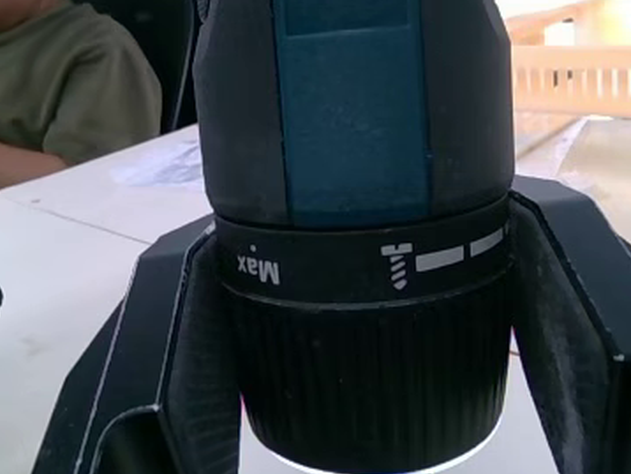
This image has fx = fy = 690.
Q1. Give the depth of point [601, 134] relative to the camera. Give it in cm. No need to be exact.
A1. The camera is 48 cm from point [601, 134].

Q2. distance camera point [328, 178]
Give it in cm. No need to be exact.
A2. It's 7 cm away.

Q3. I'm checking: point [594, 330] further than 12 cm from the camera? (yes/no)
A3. No.

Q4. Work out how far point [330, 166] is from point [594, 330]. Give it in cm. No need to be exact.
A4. Approximately 3 cm.

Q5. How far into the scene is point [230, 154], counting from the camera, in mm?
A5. Estimated at 75 mm.

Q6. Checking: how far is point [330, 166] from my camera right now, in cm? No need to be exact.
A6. It's about 7 cm away.

